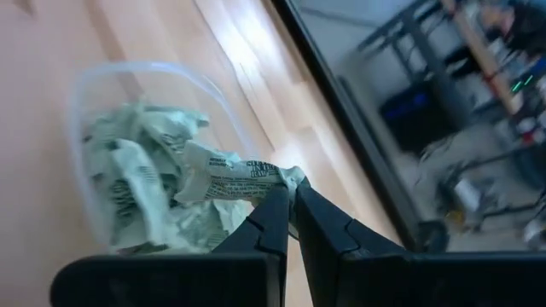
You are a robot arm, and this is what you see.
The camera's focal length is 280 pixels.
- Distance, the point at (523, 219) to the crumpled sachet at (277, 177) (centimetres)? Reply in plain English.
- It's about 377 centimeters.
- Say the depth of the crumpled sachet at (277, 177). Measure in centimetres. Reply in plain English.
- Roughly 11 centimeters.
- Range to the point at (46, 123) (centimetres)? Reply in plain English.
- The point at (46, 123) sits about 16 centimeters away.
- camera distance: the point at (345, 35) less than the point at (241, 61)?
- no
